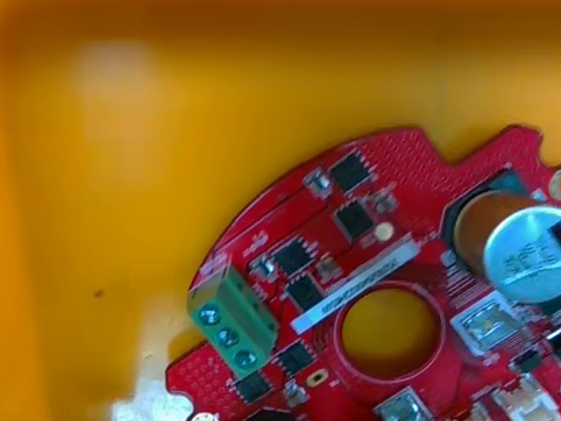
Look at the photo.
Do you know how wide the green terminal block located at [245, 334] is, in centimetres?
Maybe 1.8 centimetres.
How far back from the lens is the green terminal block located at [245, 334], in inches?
Close to 3.6 inches.
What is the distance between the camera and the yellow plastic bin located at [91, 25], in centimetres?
The camera is 9.2 centimetres from the yellow plastic bin located at [91, 25].
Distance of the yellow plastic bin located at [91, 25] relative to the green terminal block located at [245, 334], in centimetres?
Best guess: 5.9 centimetres.
